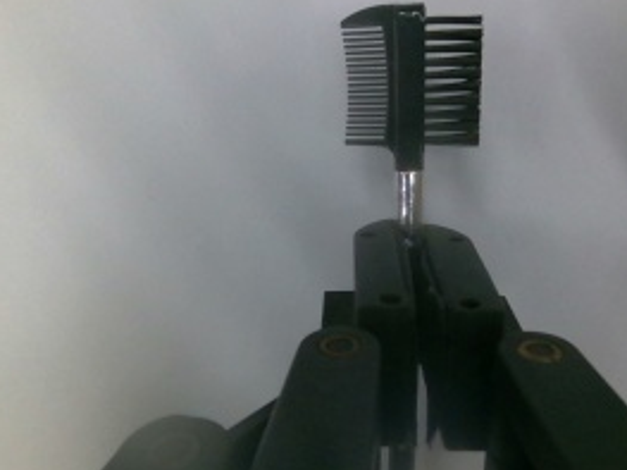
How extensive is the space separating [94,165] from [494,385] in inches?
4.02

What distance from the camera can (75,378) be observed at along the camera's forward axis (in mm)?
137

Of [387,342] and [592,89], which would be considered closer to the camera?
[387,342]

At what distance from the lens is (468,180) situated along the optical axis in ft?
0.38

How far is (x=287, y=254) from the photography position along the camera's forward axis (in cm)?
12.3

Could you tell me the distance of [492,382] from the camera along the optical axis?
6.8 centimetres

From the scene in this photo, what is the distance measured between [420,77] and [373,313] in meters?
0.04

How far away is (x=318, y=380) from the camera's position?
61mm

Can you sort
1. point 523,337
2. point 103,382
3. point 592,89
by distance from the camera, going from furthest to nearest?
point 103,382, point 592,89, point 523,337

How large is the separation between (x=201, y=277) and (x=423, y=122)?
0.07m

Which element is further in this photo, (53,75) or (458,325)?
(53,75)

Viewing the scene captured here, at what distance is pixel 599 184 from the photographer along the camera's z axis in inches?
4.35

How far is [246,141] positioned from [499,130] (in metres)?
0.06

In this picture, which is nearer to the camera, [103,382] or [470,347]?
[470,347]

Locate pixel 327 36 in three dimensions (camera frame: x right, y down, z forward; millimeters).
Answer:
(3, -43, 113)

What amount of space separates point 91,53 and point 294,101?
4.7 cm

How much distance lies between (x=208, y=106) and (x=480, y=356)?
0.271 ft

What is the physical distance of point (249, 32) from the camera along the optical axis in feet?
0.38

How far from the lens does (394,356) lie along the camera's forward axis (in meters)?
0.07

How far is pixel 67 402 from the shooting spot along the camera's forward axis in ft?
0.45

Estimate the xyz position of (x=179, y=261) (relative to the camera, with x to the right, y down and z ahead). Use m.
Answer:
(-0.031, 0.006, 0.127)

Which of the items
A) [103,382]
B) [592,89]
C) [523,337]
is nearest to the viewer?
[523,337]

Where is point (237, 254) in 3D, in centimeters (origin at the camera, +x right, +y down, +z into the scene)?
(-1.8, 0.4, 12.5)
